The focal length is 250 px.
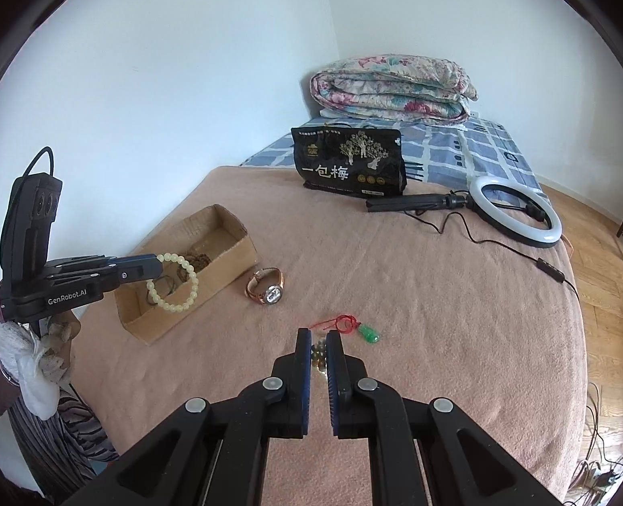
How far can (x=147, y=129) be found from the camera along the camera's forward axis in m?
0.486

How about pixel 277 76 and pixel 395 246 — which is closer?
pixel 395 246

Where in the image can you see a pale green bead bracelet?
[173, 282]

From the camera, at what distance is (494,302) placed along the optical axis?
0.924ft

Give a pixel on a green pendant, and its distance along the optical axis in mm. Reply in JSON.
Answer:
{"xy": [369, 333], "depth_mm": 289}

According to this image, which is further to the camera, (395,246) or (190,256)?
(190,256)

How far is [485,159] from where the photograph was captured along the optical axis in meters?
0.635

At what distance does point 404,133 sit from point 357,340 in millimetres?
847

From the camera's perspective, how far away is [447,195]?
438mm

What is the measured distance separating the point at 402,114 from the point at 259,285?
39.04 inches

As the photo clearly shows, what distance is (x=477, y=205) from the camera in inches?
16.54

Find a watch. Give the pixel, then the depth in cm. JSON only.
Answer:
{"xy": [267, 290], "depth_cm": 34.0}

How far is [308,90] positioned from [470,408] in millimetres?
1326

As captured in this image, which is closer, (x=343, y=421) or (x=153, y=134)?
(x=343, y=421)

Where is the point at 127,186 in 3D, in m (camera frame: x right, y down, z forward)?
(-0.471, -0.180, 0.488)

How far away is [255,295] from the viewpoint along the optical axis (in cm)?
34.8

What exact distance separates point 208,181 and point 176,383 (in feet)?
1.929

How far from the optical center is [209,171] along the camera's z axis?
0.722 metres

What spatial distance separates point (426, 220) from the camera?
16.93 inches

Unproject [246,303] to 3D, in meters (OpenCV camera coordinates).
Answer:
(-0.099, 0.075, 0.359)
